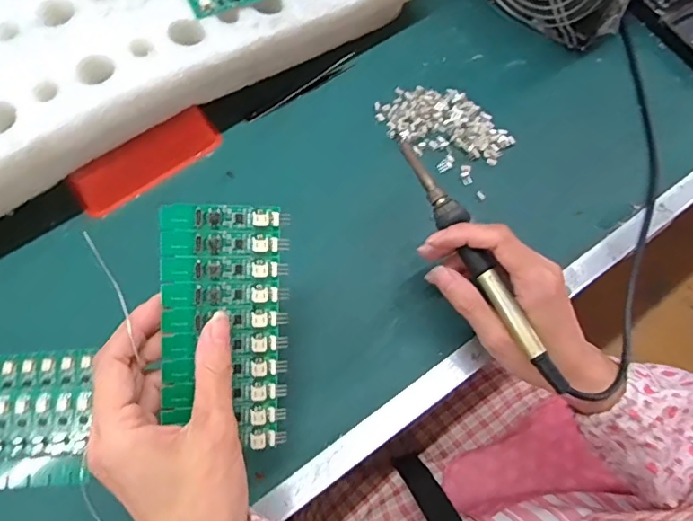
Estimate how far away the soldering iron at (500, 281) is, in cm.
34.7
